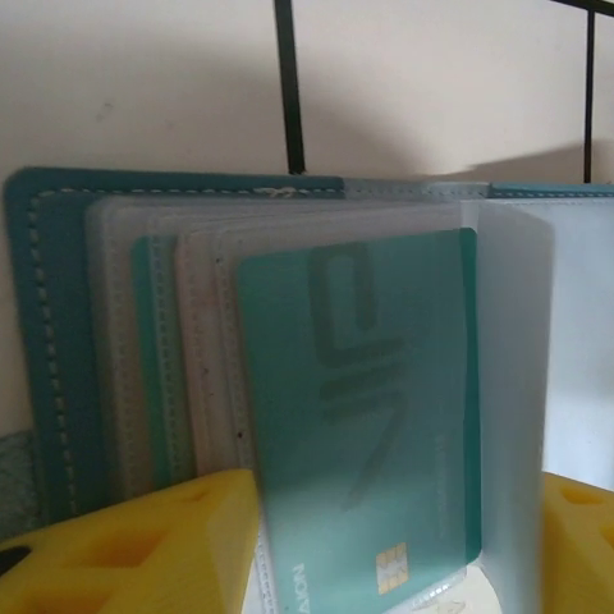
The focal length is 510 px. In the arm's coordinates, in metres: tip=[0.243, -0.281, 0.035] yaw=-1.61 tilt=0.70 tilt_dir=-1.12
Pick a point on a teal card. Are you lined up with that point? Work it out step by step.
Teal card: pixel (356, 409)
Spot straight below the gripper: (352, 471)
Offset right in the picture: about 0.000 m
Offset up in the picture: about 0.013 m
Picture right, in the arm's axes = (cos(yaw), sin(yaw)) = (cos(-1.61), sin(-1.61)) = (-0.039, -0.999)
Picture up, in the arm's axes = (-sin(yaw), cos(yaw)) = (0.999, -0.039)
Move = offset right * picture right + offset up * picture up = 0.000 * (-0.039, -0.999) + 0.013 * (0.999, -0.039) = (0.013, -0.001) m
New position = tip + move = (0.243, -0.281) + (0.013, -0.001) = (0.256, -0.282) m
Distance to move = sqrt(0.013^2 + (-0.001)^2) = 0.013 m
Lined up (within 0.02 m)? 0.013 < 0.02, so yes
